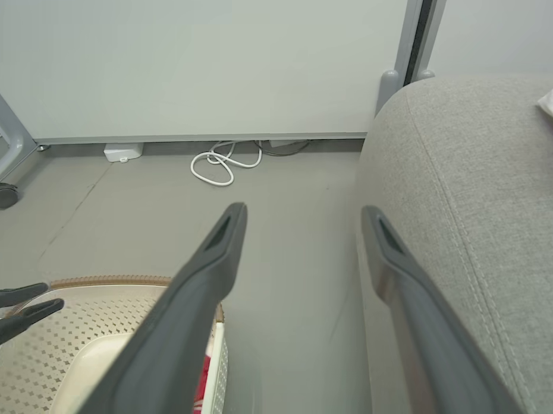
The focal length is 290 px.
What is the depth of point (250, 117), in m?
0.725
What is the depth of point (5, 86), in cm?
64.8
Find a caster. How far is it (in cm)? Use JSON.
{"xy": [3, 195], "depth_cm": 66.9}
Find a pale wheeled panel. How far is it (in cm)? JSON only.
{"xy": [195, 58], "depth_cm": 61.8}
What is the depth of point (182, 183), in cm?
74.4
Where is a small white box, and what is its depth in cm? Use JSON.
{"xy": [124, 151], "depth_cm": 79.7}
